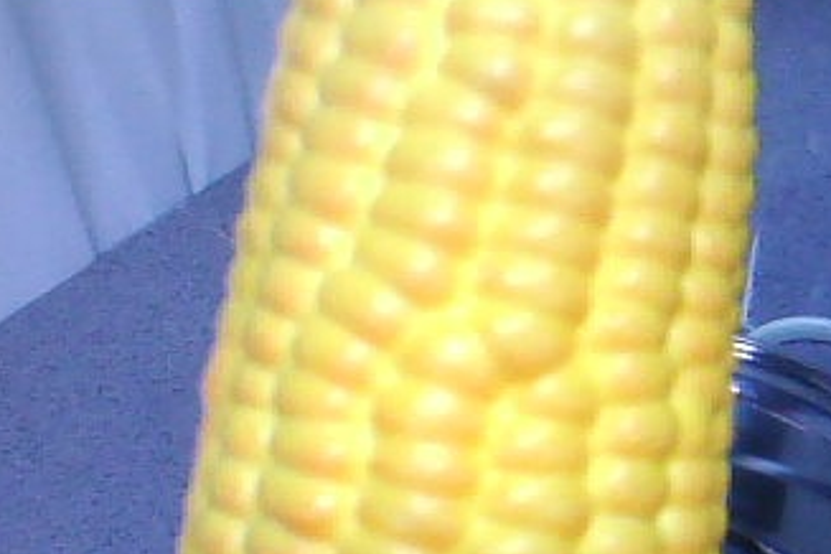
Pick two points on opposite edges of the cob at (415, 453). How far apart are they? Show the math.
Physical span ≈ 4.3 cm
Edge pixels: (199, 436), (731, 479)
Span in the image = √((731 − 199)² + (479 − 436)²) = 534 px
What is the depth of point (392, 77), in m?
0.093
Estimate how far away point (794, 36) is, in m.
0.822
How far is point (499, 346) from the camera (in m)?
0.090
